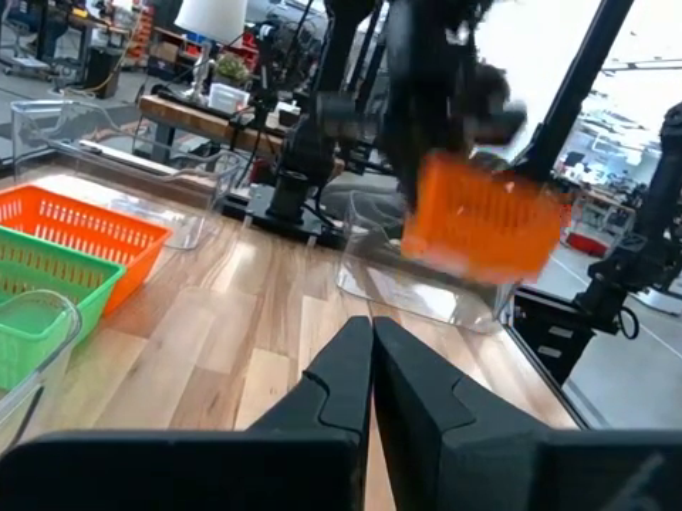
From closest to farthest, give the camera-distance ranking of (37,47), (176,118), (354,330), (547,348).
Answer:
(354,330) → (547,348) → (176,118) → (37,47)

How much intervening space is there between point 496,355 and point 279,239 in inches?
13.77

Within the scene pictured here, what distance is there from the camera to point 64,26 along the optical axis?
4790 millimetres

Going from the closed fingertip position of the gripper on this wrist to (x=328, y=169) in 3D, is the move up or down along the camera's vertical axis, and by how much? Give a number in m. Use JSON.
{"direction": "up", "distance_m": 0.154}

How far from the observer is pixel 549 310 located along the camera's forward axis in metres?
0.81

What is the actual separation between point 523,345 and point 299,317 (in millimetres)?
336

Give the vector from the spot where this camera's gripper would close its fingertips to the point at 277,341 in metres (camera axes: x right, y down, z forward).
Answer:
(-0.071, 0.064, 0.340)

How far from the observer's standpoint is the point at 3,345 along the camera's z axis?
0.27m

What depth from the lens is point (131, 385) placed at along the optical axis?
327mm

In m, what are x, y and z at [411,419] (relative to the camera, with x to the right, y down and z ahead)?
(0.011, 0.026, 0.072)

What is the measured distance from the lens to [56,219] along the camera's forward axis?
455 millimetres

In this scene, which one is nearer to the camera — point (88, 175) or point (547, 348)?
point (88, 175)

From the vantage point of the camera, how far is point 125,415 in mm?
302

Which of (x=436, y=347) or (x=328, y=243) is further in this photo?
(x=328, y=243)

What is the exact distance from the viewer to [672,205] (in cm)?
74.5

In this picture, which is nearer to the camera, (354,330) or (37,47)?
(354,330)

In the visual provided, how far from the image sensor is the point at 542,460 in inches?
1.46

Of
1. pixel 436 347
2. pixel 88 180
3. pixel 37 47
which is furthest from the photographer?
pixel 37 47

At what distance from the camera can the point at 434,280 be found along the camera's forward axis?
0.75 metres

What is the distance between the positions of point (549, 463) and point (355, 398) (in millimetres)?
33

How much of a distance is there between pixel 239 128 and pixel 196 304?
1.31 m

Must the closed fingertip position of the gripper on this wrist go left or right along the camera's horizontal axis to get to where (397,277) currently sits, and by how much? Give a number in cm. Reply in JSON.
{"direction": "right", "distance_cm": 7.9}

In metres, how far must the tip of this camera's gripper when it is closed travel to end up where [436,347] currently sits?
0.46

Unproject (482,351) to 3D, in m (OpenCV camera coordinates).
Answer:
(0.179, 0.121, 0.582)

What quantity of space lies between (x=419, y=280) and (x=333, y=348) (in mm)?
670

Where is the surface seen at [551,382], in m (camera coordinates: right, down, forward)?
(0.259, 0.156, 0.564)

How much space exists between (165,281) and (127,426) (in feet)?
0.68
